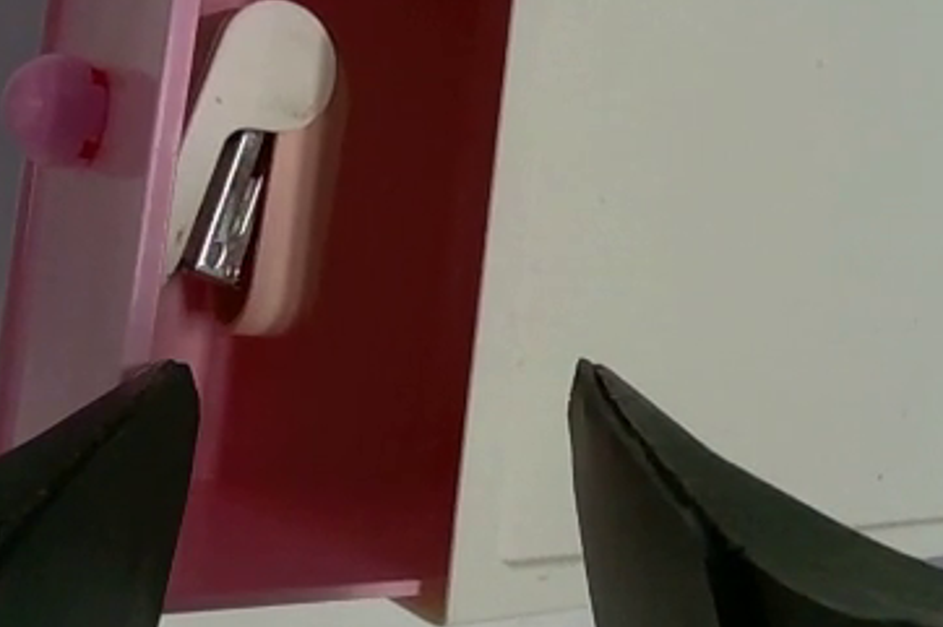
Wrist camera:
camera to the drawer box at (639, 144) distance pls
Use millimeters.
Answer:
190 millimeters or so.
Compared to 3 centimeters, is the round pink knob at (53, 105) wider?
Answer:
No.
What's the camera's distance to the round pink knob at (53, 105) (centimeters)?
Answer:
The depth is 16.4 centimeters.
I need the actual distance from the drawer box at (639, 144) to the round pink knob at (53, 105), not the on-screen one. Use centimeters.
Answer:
Close to 10.3 centimeters.
